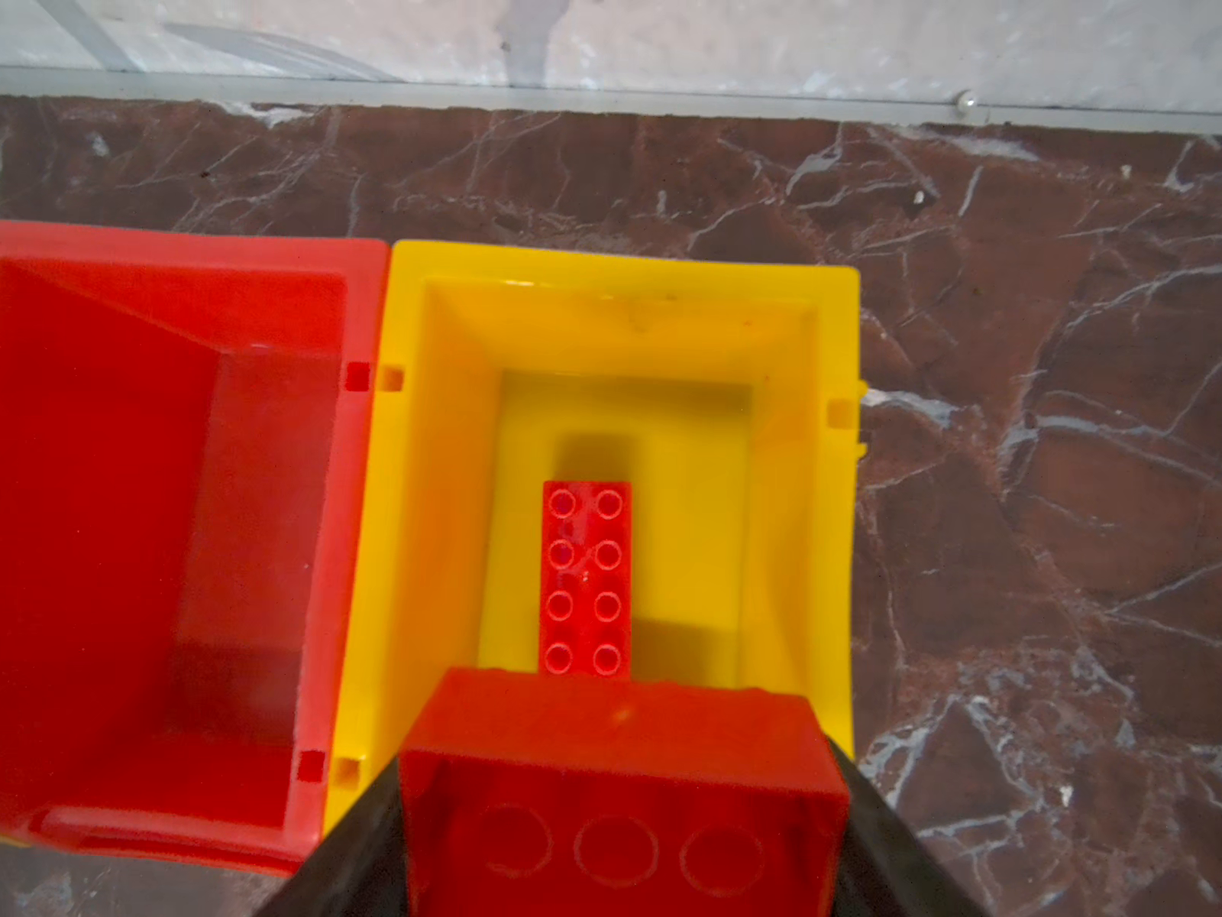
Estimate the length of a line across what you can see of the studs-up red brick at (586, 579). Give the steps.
Physical size ≈ 3.0 cm
Endpoints: (541, 579), (630, 580)
Size in pixels = √((630 − 541)² + (580 − 579)²) = 89 px
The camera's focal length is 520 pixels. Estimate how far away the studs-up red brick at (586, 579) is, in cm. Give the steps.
Depth = focal length × physical size ÷ size in pixels = 520 × 3.0 ÷ 89 = 17.5 cm
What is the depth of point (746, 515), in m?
0.197
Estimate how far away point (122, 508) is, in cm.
18.0
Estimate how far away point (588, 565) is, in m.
0.177
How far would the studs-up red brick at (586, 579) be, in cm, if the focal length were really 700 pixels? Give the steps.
Depth = focal length × physical size ÷ size in pixels = 700 × 3.0 ÷ 89 = 23.6 cm
